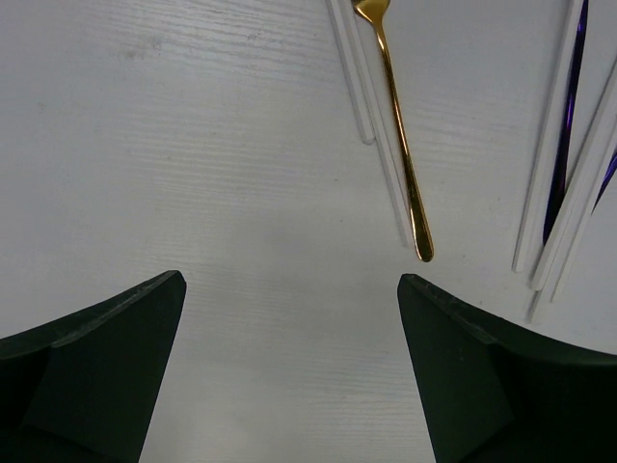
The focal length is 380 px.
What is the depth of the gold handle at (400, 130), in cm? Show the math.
Actual size: about 15.0 cm
Edge pixels: (379, 23), (427, 261)
Size in pixels = sqrt((427 - 379)^2 + (261 - 23)^2) = 243 px
Distance from the camera = focal length * actual size / size in pixels = 380 * 15.0 / 243 = 23.5 cm
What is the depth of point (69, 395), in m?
0.078
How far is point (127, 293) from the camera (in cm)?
11.5
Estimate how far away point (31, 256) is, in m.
0.236
